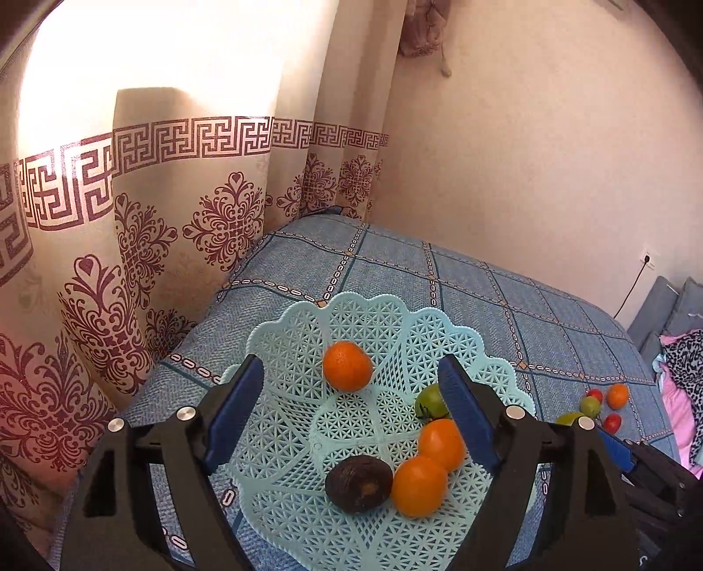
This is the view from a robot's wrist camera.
sensor-to-surface at 222,142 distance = 25.0 cm
estimated 3D distance, the surface at 354,296 to the plain wall located at 527,175 = 107.2 cm
which farther the dark brown fruit located at 359,483 vs the pale green lattice basket located at 382,307 = the pale green lattice basket
nearest to cam (the plain wall located at 527,175|the surface at 204,169) = the surface at 204,169
the orange located at 348,366 camera depth = 18.6 cm
the green tomato located at 430,399/the patterned curtain located at 132,241 closer to camera = the green tomato
the surface at 519,386 vs the surface at 365,488 nearer camera = the surface at 365,488
more remote of the surface at 314,492 and the surface at 354,296 = the surface at 354,296
